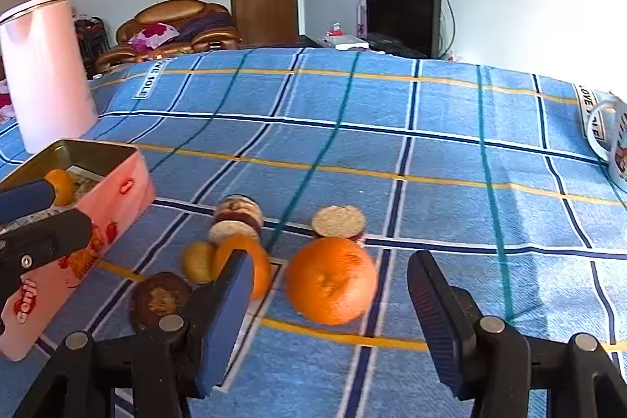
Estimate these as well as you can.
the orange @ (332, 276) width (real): 4.6 centimetres
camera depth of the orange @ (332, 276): 15.9 centimetres
